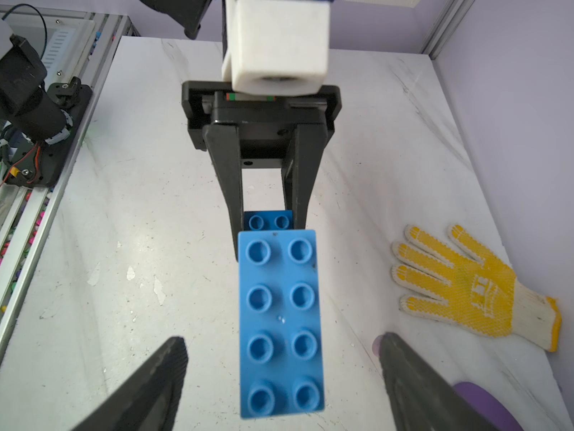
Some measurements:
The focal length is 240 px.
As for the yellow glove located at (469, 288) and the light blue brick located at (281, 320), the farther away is the yellow glove.
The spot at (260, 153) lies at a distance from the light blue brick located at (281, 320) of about 4.9 inches.
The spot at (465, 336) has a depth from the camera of 13.7 inches.
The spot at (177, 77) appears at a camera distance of 18.8 inches.
